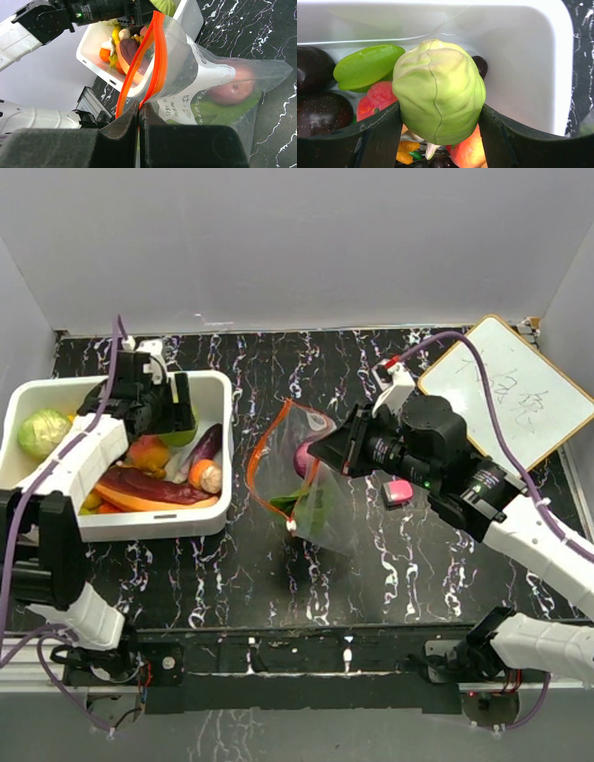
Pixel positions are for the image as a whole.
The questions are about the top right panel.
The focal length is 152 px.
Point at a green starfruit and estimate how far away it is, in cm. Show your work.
Location: (365, 66)
Edge pixels: (362, 49), (377, 81)
Apparent size = √((377 − 362)² + (81 − 49)²) = 35 px
True size ≈ 4.5 cm
Depth = focal length × true size / apparent size = 152 × 4.5 / 35 = 19.5 cm
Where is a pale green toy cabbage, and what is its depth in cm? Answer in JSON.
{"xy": [439, 91], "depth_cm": 10.1}
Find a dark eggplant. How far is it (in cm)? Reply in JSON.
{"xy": [318, 112], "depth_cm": 17.0}
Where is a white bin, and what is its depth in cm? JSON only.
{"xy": [524, 70], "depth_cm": 15.6}
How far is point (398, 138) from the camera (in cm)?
12.9
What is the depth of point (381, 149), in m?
0.094
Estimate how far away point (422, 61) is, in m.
0.111
